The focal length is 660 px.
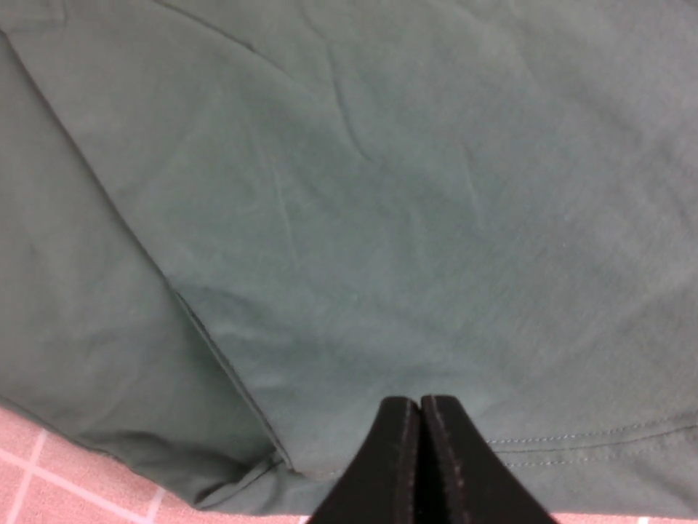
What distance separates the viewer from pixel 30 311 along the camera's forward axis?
0.257 meters

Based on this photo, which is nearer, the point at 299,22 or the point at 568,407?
the point at 568,407

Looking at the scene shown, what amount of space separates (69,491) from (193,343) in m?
0.068

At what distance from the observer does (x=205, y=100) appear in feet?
0.854

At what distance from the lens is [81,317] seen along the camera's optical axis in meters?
0.251

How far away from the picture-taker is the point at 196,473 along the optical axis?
226mm

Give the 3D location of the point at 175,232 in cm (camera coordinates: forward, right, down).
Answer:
(24.7, -6.3, -1.1)

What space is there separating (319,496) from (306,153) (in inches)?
4.63

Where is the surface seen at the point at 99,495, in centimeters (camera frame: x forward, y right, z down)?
(23.6, -8.6, 8.2)

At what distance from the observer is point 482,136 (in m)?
0.224

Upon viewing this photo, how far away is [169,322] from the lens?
242mm

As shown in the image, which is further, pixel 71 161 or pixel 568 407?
pixel 71 161

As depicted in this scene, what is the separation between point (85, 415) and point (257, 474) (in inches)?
2.73

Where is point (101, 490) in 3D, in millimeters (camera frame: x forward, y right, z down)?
(237, -86, 80)

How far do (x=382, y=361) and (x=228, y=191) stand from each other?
8.5 cm

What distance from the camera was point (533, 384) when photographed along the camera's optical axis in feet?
0.678

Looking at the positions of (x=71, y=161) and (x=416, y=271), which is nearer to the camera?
(x=416, y=271)

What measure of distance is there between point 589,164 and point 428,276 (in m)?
0.064

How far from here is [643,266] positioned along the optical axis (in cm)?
20.3

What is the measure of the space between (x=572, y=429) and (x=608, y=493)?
0.021 m

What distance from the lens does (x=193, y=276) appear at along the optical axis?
241 millimetres
